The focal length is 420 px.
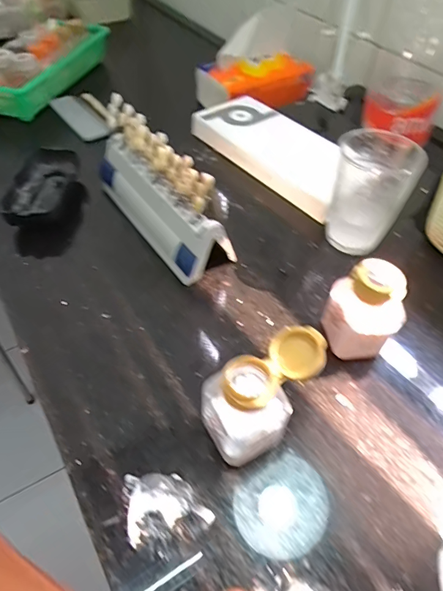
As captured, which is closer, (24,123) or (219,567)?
(219,567)

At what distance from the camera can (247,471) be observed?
0.26 meters

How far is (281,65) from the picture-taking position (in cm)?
67.6

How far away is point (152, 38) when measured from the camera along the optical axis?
3.419ft

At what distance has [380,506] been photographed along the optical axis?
25.1 cm

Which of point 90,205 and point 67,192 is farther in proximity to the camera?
point 90,205

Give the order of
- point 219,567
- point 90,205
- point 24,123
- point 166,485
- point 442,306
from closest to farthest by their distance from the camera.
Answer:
point 219,567 < point 166,485 < point 442,306 < point 90,205 < point 24,123

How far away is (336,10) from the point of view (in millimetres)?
525

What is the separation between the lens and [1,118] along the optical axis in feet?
2.17

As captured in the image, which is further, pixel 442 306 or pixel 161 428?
pixel 442 306

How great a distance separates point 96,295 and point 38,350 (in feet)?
0.21

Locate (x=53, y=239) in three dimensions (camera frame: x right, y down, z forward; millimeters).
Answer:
(-171, -57, 426)

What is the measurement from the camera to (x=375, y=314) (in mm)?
287

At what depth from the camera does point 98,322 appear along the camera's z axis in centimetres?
33.3

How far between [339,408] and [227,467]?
89 mm

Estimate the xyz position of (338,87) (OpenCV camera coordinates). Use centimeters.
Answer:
(16.6, -29.5, 59.4)

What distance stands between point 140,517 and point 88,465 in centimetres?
4.7

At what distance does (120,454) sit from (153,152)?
24.5cm

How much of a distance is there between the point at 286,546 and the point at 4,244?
362 mm

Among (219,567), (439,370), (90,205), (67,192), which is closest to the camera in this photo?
(219,567)

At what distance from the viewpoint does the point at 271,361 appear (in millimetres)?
239

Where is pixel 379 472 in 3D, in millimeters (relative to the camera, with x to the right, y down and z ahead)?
(100, 112, 265)

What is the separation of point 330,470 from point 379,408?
0.06m
